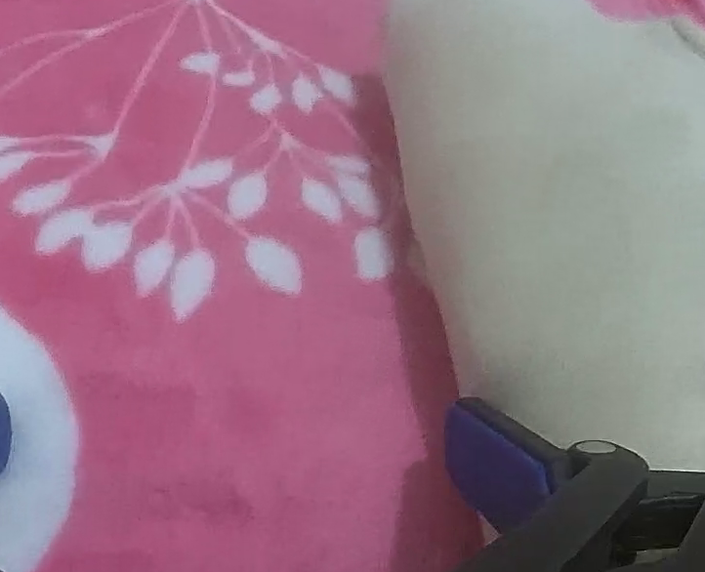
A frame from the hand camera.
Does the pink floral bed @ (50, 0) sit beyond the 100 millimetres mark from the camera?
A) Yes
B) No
A) Yes
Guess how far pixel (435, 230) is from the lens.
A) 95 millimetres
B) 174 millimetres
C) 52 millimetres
B) 174 millimetres
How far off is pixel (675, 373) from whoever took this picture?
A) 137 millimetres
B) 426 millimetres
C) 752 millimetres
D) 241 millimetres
A) 137 millimetres
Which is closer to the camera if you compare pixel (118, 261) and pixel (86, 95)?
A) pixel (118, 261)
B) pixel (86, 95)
A) pixel (118, 261)
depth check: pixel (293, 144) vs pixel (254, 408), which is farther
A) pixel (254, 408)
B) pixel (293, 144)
B) pixel (293, 144)
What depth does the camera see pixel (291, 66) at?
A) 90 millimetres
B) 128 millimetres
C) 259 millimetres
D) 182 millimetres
C) 259 millimetres
